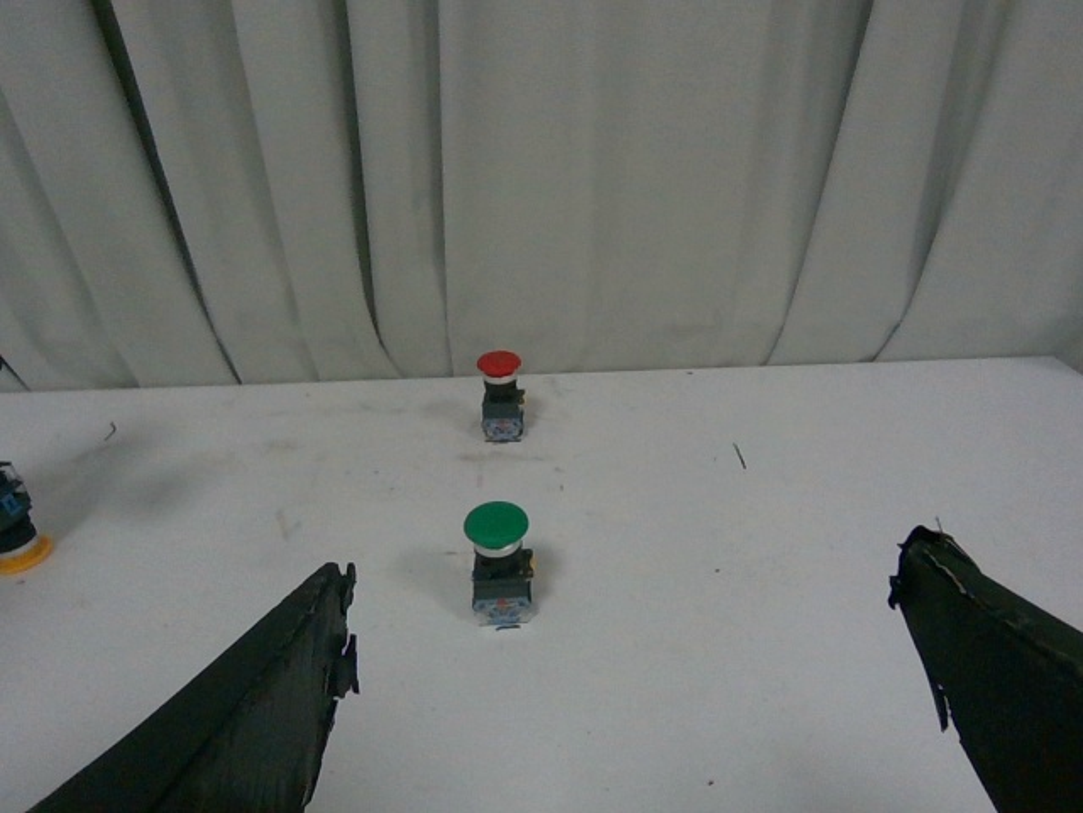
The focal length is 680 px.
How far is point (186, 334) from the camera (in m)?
0.675
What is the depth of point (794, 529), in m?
0.501
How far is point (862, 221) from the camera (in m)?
0.612
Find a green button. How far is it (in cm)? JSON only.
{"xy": [494, 525], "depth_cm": 39.5}
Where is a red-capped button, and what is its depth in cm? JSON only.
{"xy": [501, 363], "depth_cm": 57.6}
